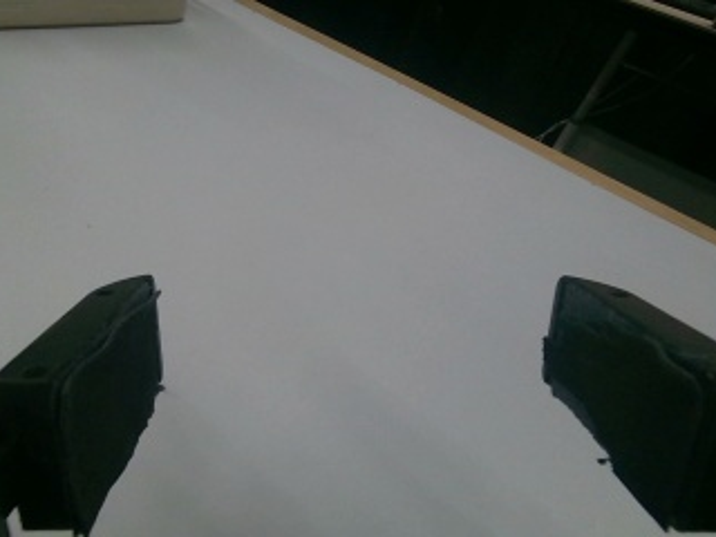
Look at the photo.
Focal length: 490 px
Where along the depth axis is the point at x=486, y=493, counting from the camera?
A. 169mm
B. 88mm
A
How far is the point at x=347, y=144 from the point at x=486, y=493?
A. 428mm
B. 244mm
B
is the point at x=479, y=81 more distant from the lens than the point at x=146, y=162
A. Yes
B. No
A
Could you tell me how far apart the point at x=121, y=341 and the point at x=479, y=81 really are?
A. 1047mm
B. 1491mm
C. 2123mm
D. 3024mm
C
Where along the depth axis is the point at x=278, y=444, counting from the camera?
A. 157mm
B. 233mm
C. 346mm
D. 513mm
A
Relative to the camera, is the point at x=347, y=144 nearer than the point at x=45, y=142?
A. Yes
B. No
B
